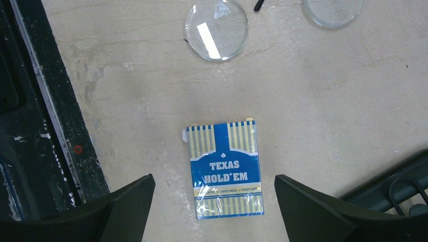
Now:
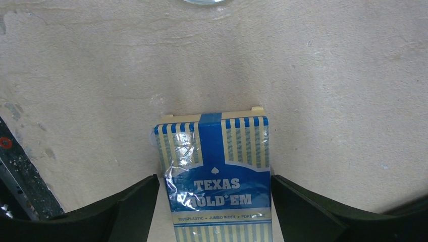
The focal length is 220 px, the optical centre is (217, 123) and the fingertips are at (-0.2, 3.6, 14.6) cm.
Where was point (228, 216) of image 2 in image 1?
[232, 189]
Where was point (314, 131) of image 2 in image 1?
[286, 134]
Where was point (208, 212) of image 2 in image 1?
[218, 187]
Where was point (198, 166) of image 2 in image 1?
[212, 152]
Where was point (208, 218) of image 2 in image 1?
[218, 191]
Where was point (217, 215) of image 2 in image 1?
[224, 189]
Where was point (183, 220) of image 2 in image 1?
[201, 194]
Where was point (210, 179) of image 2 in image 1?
[220, 161]
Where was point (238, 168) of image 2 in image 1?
[238, 153]
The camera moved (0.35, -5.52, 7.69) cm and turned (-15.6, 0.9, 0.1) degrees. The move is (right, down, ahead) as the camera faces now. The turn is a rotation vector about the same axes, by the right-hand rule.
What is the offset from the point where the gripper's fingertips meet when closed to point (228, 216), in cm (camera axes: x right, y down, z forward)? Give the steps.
Match in image 1: (232, 189)
Lens distortion: small
With the camera's turn undone = (232, 189) rotated by (15.6, -0.9, -0.1) degrees = (228, 127)
Shift in y = 127 - 216 = -89 px
Pixels from centre = 127 - 123 = 4 px
Depth = (focal length * move down - pixels from centre * move ahead) / shift = (220 * (-5.52) - 4 * 7.69) / (-89) = (-1214.4 - 30.76) / (-89) = -1245.16 / (-89) = 14.0 cm
Right of the camera = (x - centre x) * depth / focal length = (228 - 217) * 14.0 / 220 = 0.7 cm
Down from the camera = (y - centre y) * depth / focal length = (216 - 123) * 14.0 / 220 = 5.9 cm
From the fingertips = (right, down, depth) - fingertips = (0.7, 5.9, 14.0) - (-0.2, 3.6, 14.6) = (0.9, 2.3, -0.6) cm
Would the fingertips close on that exact spot? maybe
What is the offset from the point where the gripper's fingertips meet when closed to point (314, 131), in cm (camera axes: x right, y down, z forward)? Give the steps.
Match in image 1: (286, 134)
Lens distortion: small
With the camera's turn undone = (286, 134) rotated by (15.6, -0.9, -0.1) degrees = (284, 73)
Shift in y = 73 - 131 = -58 px
Pixels from centre = 73 - 123 = -50 px
Depth = (focal length * move down - pixels from centre * move ahead) / shift = (220 * (-5.52) - (-50) * 7.69) / (-58) = (-1214.4 - (-384.5)) / (-58) = -829.9 / (-58) = 14.3 cm
Right of the camera = (x - centre x) * depth / focal length = (314 - 217) * 14.3 / 220 = 6.3 cm
Down from the camera = (y - centre y) * depth / focal length = (131 - 123) * 14.3 / 220 = 0.5 cm
From the fingertips = (right, down, depth) - fingertips = (6.3, 0.5, 14.3) - (-0.2, 3.6, 14.6) = (6.5, -3.1, -0.3) cm
Would the fingertips close on that exact spot? no
